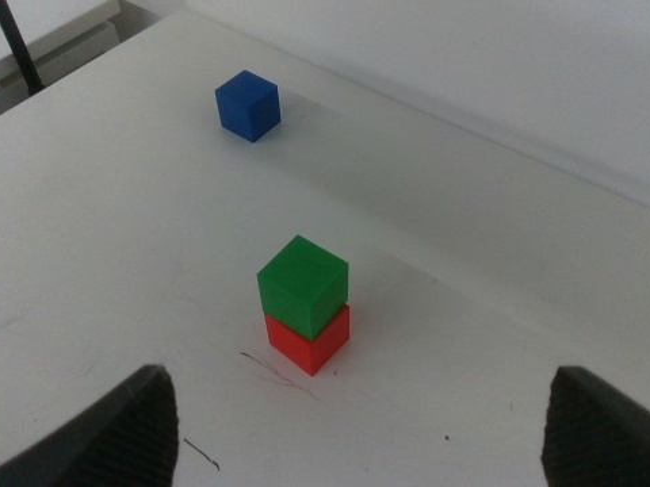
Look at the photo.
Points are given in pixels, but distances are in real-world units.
* **the spot at pixel [90, 37] distance from the spot at pixel [188, 222]:** 45.3 centimetres
* **camera depth of the spot at pixel [90, 37]:** 90.7 centimetres
* **depth to the spot at pixel [119, 405]:** 9.6 centimetres
* **distance camera to the spot at pixel [378, 341]:** 53.1 centimetres
* **point-to-point distance the spot at pixel [152, 49]–the spot at pixel [447, 211]:** 46.4 centimetres
* **farther from camera (the spot at pixel [447, 211] vs the spot at pixel [152, 49]):** the spot at pixel [152, 49]
* **the spot at pixel [188, 222] distance from lens:** 62.2 centimetres
